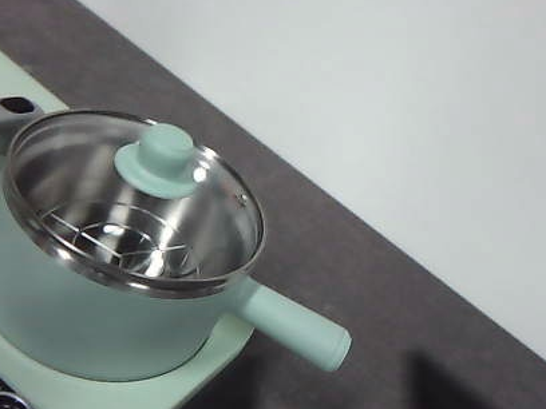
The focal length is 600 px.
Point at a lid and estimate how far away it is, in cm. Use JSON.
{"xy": [141, 210], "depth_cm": 42.7}
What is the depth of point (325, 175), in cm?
80.3
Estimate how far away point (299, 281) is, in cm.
63.0
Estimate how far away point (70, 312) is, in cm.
32.6
